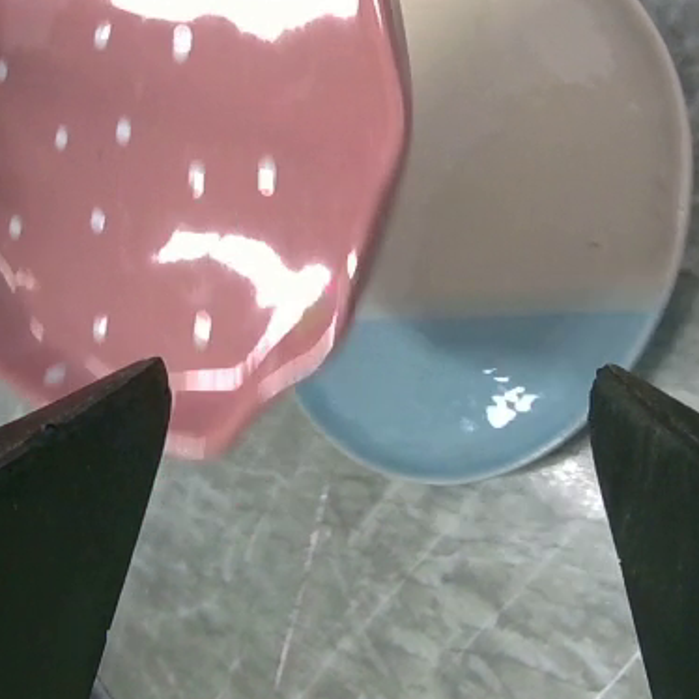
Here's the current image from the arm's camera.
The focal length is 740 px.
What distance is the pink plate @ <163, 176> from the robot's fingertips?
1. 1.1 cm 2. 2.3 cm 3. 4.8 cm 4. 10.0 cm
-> 4
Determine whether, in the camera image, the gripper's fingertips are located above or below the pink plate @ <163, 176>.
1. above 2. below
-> 2
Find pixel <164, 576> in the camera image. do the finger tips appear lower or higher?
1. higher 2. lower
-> 1
